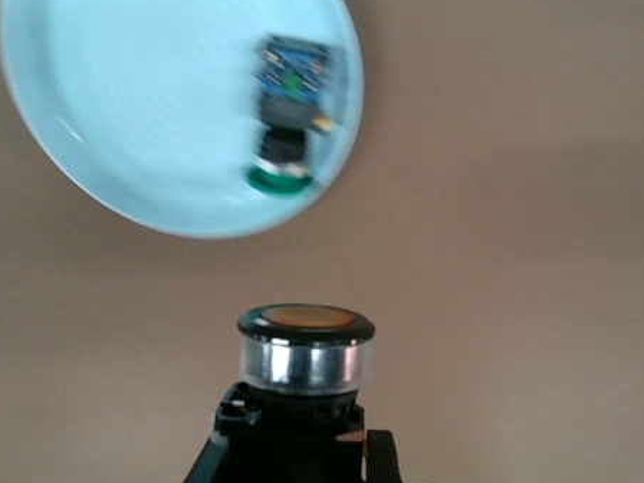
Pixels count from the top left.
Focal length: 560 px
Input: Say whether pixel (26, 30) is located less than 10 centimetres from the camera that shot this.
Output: no
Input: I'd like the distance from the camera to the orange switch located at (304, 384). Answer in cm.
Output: 13 centimetres
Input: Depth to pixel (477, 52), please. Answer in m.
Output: 0.29 metres
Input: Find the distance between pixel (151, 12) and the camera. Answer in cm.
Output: 29 centimetres
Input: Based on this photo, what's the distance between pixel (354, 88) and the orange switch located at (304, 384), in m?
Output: 0.20 metres
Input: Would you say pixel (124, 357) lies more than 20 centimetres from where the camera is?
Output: yes
